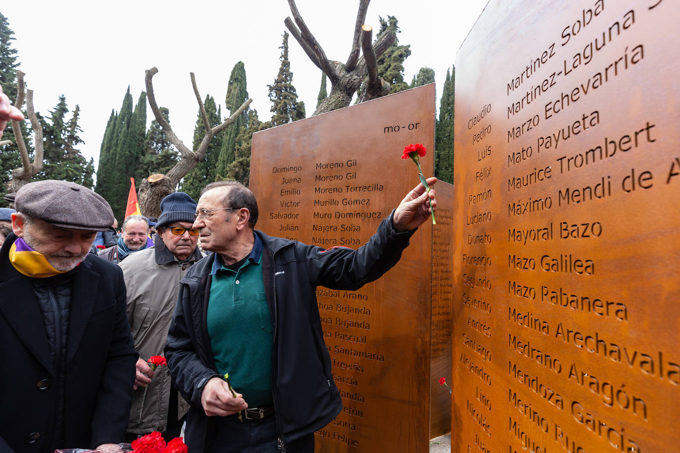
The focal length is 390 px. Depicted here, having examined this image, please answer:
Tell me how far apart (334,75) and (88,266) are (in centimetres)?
579

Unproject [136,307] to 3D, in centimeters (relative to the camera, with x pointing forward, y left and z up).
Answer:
(278, 144, -58)

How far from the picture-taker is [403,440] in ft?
7.88

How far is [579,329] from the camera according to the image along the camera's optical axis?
1.08 meters

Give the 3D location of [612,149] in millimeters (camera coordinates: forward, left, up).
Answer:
(979, -680, 192)

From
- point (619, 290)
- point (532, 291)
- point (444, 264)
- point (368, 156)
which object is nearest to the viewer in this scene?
point (619, 290)

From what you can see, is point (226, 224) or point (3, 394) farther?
point (226, 224)

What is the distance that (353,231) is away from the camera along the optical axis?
8.93 feet

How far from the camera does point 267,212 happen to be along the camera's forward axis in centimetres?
334

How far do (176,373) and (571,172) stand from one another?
2.02 metres

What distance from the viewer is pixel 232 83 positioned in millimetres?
27688

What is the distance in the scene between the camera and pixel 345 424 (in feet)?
8.77

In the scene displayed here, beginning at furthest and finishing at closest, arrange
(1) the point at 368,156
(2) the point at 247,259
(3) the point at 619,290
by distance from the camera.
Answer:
(1) the point at 368,156 → (2) the point at 247,259 → (3) the point at 619,290

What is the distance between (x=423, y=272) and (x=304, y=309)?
2.58 feet

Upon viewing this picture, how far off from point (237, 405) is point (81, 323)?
0.84 m

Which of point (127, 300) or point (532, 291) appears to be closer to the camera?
point (532, 291)

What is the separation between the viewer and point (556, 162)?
3.98 feet

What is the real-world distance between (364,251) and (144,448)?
3.95 feet

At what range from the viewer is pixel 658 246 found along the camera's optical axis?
32.9 inches

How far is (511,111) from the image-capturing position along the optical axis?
1.52 m

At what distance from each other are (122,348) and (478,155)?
6.85ft

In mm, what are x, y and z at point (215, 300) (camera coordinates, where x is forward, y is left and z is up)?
(2104, 666, -399)

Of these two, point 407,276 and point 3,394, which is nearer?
point 3,394
